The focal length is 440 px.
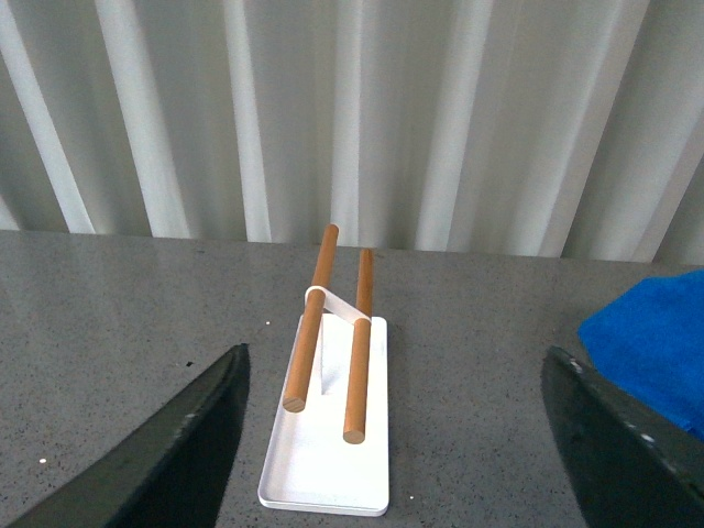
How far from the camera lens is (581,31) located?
0.543 metres

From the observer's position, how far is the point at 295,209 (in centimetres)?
70.1

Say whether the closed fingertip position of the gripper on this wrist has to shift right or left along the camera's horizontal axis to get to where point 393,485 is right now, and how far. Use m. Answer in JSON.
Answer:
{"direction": "right", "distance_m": 0.027}

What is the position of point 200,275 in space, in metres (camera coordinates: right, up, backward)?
(-0.218, -0.007, -0.634)

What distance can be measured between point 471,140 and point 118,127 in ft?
1.679

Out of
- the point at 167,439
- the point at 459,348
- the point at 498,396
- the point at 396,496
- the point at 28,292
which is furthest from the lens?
the point at 28,292

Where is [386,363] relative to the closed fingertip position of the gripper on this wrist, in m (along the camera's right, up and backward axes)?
(0.030, -0.082, -0.387)

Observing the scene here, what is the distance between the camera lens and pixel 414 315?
57.4 cm

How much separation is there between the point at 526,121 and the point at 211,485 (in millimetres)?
659

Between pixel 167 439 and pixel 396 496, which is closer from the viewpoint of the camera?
pixel 167 439

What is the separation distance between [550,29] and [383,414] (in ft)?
1.675

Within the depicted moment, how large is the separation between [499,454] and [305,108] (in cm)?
50.4

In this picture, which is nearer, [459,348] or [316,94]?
[459,348]

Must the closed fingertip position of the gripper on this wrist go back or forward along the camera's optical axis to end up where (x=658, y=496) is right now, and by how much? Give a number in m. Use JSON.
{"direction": "back", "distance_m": 0.035}

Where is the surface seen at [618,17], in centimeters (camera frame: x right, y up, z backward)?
(31.8, 30.2, -51.8)

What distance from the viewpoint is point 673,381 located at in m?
0.393

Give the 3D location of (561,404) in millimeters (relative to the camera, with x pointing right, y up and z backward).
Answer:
(44, -28, -91)

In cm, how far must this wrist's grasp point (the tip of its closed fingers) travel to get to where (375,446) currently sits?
33.0

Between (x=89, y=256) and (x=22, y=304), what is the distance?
0.127m

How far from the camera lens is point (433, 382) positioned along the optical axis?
1.559ft

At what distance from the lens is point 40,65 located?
0.560m

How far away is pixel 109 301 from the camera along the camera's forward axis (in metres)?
0.572

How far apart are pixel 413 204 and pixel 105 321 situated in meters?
0.463

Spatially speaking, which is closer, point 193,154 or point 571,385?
point 571,385

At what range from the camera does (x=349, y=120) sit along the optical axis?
597 millimetres

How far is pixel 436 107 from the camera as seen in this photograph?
1.976 ft

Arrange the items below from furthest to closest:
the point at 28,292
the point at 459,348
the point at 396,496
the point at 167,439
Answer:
the point at 28,292, the point at 459,348, the point at 396,496, the point at 167,439
